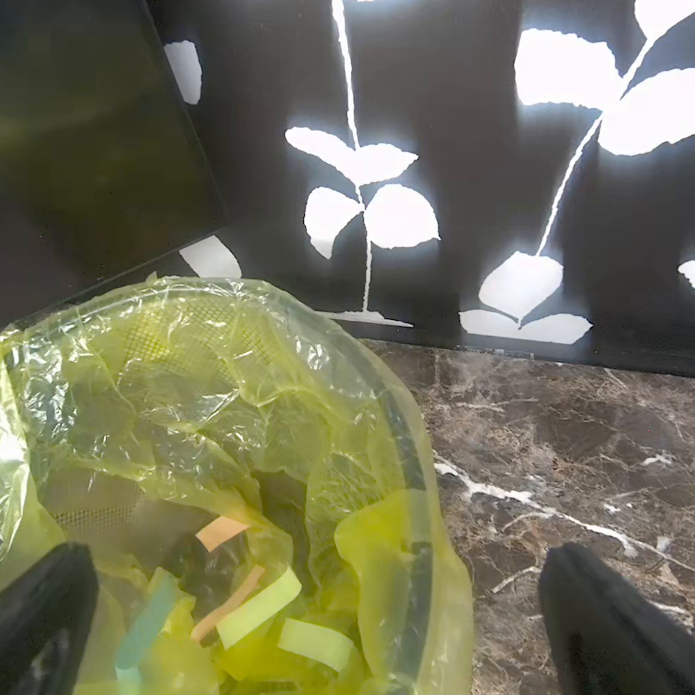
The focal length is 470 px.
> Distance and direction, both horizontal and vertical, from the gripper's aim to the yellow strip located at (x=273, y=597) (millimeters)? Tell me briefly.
31mm left and 261mm down.
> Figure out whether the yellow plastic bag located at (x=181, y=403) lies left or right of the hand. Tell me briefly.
It's left for the yellow plastic bag.
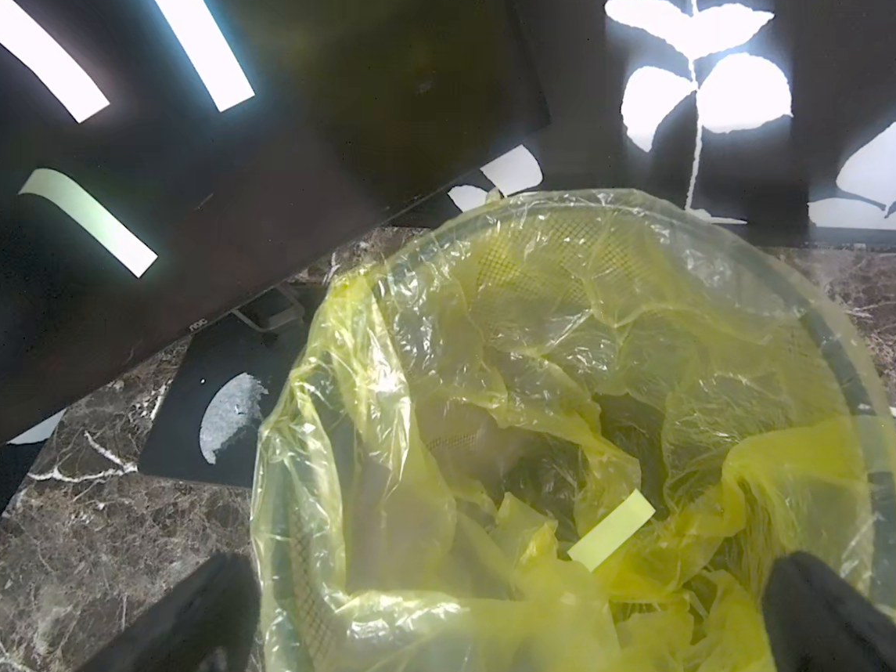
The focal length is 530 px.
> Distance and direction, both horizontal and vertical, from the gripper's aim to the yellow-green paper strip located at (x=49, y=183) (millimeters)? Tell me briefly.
253mm left and 2mm up.
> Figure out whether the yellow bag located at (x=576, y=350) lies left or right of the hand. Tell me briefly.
It's right for the yellow bag.
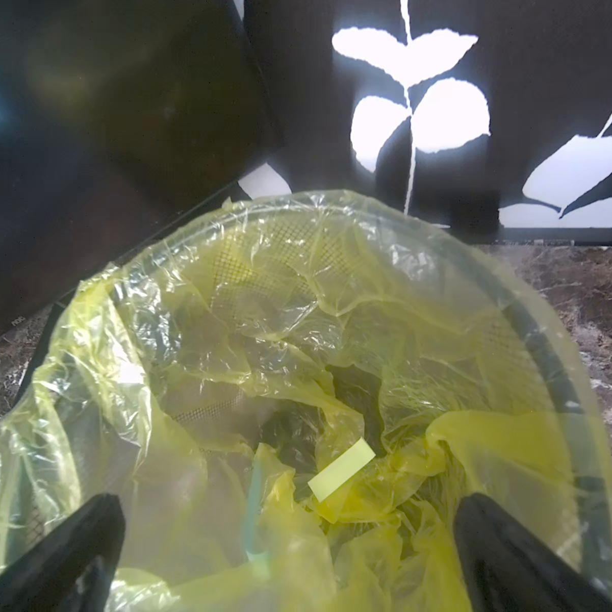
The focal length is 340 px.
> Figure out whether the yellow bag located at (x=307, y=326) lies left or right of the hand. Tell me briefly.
It's right for the yellow bag.
